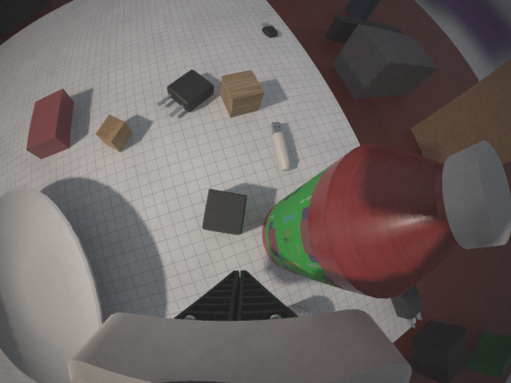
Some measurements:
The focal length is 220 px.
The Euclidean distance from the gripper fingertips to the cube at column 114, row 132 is 15.7 cm.
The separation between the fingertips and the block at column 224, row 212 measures 4.9 cm.
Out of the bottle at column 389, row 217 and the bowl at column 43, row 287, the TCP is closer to the bottle.
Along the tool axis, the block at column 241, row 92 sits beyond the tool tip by 5.5 cm.
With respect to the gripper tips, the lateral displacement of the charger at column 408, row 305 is 16.2 cm right.
